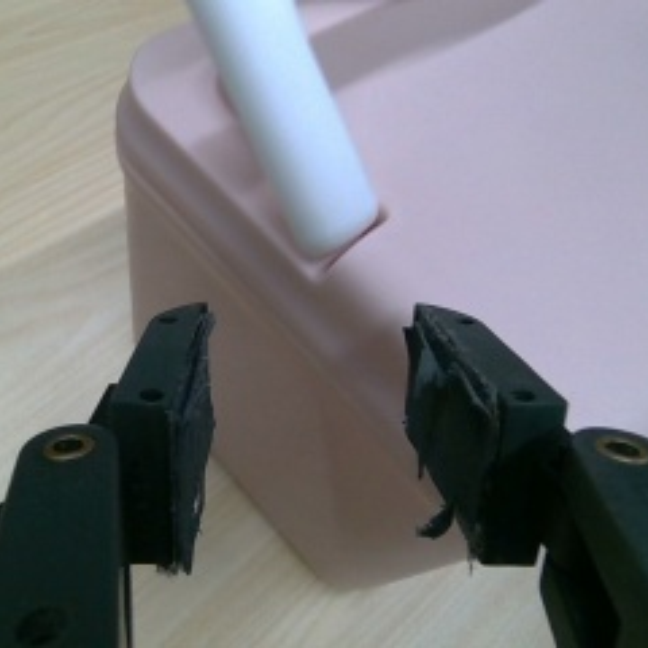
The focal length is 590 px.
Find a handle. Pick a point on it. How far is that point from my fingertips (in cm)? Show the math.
Where the fingertips would meet: pixel (311, 362), depth ≈ 11.4 cm
Handle: pixel (292, 128), depth ≈ 12.2 cm
Forward = object depth - fingertip depth = 12.2 - 11.4 = 0.8 cm
Right of the fingertips ≈ -0.3 cm
Down from the fingertips ≈ -4.8 cm
Distance = √(forward² + right² + down²) = √(0.8² + (-0.3)² + (-4.8)²) = 4.9 cm
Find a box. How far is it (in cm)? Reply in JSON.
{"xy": [500, 244], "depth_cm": 14.0}
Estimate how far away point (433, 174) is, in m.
0.144
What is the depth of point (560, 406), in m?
0.073
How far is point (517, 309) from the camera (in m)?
0.130
